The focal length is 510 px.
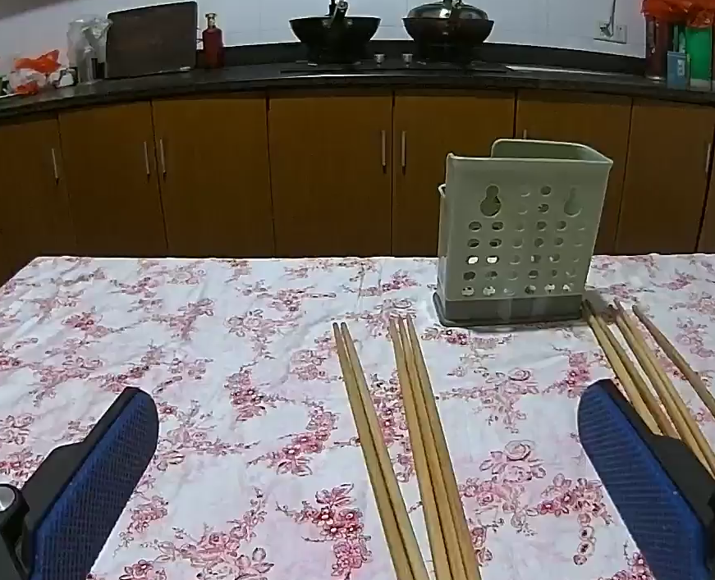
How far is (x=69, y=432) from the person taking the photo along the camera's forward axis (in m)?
0.29

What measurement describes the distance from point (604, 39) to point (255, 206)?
1634 mm

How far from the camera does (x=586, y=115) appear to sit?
4.726ft

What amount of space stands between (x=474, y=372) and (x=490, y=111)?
1.28m

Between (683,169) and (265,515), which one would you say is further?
(683,169)

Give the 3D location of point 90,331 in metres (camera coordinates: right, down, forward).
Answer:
(-0.238, 0.041, 0.409)

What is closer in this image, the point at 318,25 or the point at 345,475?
the point at 345,475

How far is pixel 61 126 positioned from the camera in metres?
1.46

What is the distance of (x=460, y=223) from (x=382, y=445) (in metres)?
0.18

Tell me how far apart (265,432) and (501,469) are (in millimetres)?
146

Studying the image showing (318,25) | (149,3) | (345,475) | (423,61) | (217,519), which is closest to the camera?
(217,519)

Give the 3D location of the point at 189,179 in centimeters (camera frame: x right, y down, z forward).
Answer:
(-54.7, -35.1, 155.0)

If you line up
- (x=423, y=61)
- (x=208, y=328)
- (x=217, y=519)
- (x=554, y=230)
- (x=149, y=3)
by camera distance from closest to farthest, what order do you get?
(x=217, y=519) < (x=554, y=230) < (x=208, y=328) < (x=423, y=61) < (x=149, y=3)

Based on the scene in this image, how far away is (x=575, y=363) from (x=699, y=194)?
165.8 centimetres

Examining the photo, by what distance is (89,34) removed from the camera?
5.697 ft

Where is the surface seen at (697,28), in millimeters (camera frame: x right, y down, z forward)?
(1420, -1054, 1546)

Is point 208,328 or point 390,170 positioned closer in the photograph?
point 208,328

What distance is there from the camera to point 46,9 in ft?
5.77

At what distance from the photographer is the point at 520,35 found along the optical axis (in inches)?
72.31

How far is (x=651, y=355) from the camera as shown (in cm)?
36.3

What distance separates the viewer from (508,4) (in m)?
1.78

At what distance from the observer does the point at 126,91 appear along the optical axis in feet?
4.68

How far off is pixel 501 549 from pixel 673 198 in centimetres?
176.2
